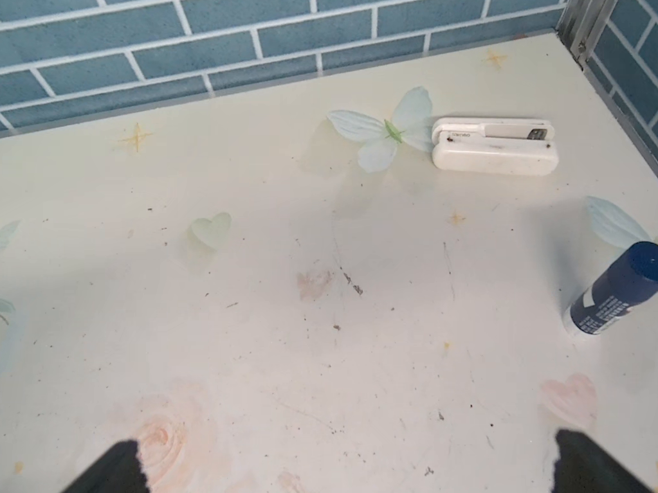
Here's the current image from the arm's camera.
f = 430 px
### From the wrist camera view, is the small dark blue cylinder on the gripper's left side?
No.

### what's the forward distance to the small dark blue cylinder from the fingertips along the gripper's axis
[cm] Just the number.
14.3

